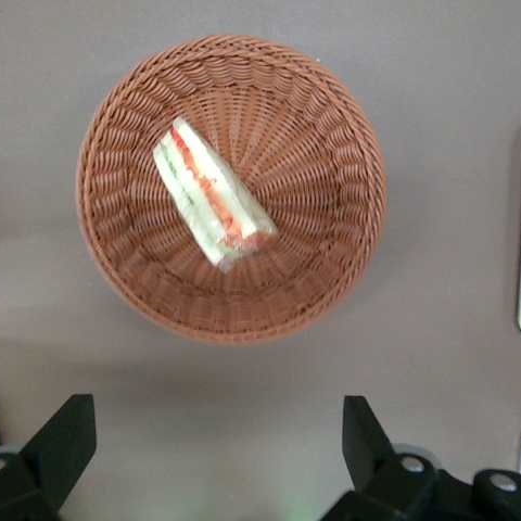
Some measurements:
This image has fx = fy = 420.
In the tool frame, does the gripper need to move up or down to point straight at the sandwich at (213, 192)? up
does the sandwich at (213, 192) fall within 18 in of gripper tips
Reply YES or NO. YES
